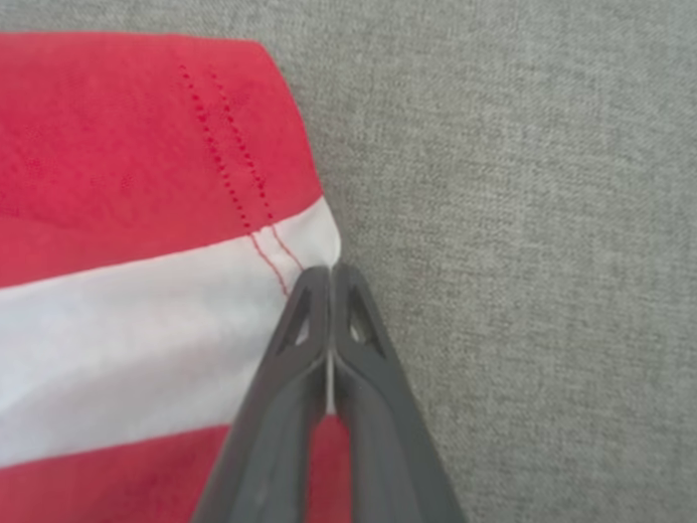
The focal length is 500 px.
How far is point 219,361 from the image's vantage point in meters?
0.098

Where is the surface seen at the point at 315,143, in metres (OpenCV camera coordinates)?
(-0.007, -0.026, 0.108)

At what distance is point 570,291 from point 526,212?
19 millimetres

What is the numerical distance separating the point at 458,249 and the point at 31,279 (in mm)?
88

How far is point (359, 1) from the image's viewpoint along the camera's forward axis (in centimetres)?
11.4

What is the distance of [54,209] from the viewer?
103 millimetres

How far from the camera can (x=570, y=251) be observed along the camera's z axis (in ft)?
0.341

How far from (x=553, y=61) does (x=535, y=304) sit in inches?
2.19

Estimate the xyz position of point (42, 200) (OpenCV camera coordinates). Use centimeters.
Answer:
(-6.5, -1.3, 10.3)

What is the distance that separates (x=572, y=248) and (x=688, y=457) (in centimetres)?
4.8

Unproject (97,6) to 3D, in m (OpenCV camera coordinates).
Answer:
(-0.059, -0.059, 0.114)

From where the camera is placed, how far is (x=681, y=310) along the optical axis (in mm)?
102

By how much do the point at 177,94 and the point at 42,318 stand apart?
0.055 metres

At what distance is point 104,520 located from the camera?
0.310 feet

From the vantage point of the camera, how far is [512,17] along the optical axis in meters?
0.113

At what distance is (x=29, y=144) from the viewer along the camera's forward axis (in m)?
0.104

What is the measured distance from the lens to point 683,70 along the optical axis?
0.112 metres

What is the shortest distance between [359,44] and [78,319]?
8.4 centimetres
